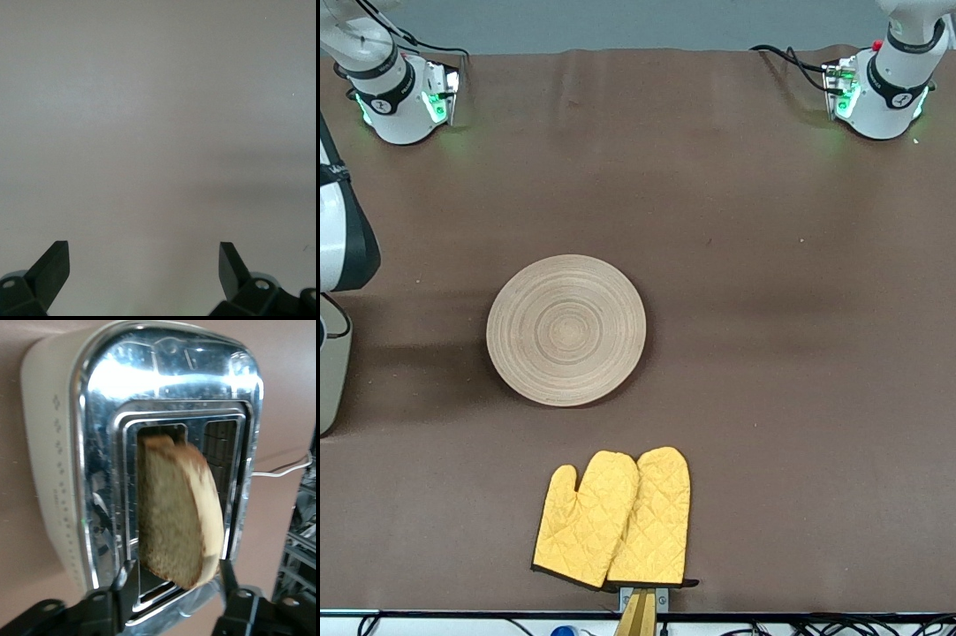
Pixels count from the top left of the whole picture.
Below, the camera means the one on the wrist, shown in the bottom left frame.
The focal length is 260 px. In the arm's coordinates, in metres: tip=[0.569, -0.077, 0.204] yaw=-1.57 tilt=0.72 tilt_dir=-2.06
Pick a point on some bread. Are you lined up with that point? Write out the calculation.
Bread: at (174, 517)
Spot straight below the gripper: (165, 558)
Offset right in the image ≈ 0.006 m
Offset up in the image ≈ 0.033 m
Image right, in the arm's axes = (cos(yaw), sin(yaw)) = (cos(-1.57), sin(-1.57)) = (0.001, -1.000)
Image up, in the arm's axes = (-sin(yaw), cos(yaw)) = (1.000, 0.001)
Move = offset right × image right + offset up × image up = 0.006 × (0.001, -1.000) + 0.033 × (1.000, 0.001) = (0.033, -0.006) m
Goal = tip + move = (0.569, -0.077) + (0.033, -0.006) = (0.602, -0.083) m
Length of the move = √(0.033² + (-0.006)²) = 0.034 m
Lined up (within 0.02 m)? 0.034 ≥ 0.02, so no
